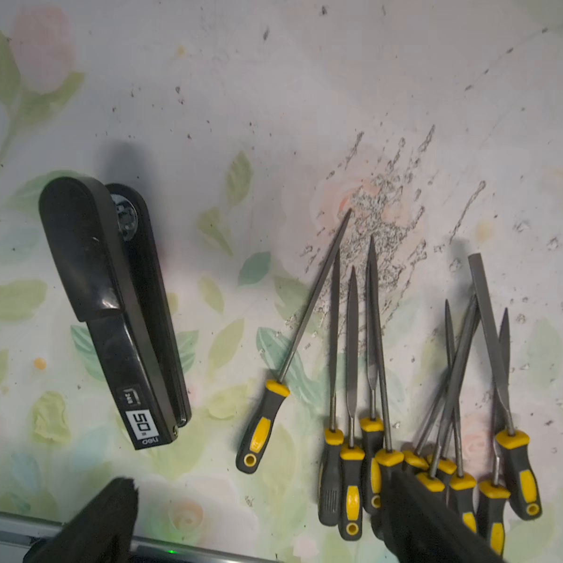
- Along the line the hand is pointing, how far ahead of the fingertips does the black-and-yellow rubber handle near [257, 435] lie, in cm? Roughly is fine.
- 8 cm.
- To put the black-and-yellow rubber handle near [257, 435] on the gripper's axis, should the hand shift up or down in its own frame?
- Down.
